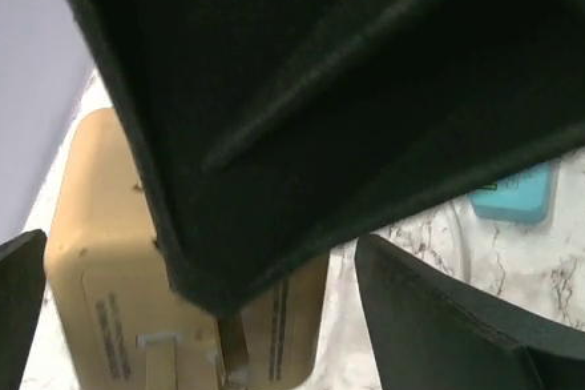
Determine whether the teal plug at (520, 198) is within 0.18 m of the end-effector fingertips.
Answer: no
